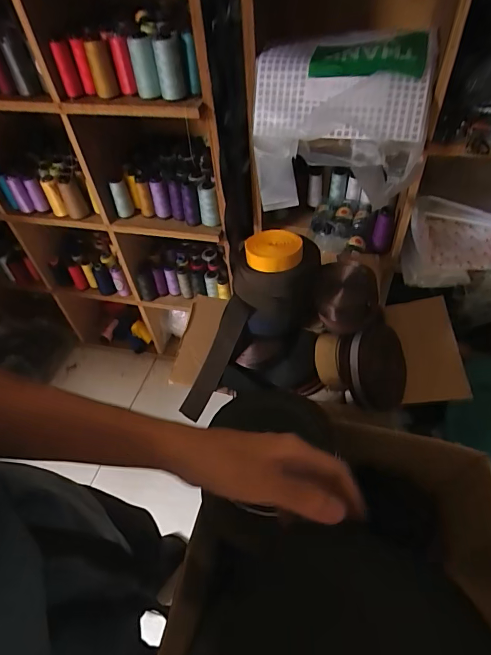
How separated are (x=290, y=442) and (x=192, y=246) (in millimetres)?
1124

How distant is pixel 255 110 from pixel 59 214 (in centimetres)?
66.0

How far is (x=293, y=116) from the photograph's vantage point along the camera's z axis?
0.750m

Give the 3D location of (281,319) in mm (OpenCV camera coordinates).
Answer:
(59, -13, 670)

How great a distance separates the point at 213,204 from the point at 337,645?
904 millimetres

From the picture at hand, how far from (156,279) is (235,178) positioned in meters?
0.449

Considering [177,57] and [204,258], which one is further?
[204,258]

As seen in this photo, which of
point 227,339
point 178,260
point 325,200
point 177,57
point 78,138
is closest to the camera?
point 227,339

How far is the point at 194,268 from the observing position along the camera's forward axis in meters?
1.281

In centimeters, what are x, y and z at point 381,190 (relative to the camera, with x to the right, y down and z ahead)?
(25.5, -25.6, 76.0)

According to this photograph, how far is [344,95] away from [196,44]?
278mm

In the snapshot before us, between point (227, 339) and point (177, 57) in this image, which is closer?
point (227, 339)

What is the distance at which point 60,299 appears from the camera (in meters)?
1.544

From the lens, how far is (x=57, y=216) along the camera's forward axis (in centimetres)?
113.7

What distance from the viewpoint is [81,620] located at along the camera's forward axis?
0.352 meters

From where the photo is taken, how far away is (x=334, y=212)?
103.5 centimetres

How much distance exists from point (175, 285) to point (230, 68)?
2.194 feet

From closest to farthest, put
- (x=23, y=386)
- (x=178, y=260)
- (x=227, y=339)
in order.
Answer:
(x=23, y=386)
(x=227, y=339)
(x=178, y=260)

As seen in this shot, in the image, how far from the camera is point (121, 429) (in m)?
0.300

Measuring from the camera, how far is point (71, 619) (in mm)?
340

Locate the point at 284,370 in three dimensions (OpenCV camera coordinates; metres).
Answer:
(0.067, 0.074, 0.698)

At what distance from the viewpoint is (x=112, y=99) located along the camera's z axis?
0.850 meters

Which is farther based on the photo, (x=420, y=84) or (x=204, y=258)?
(x=204, y=258)
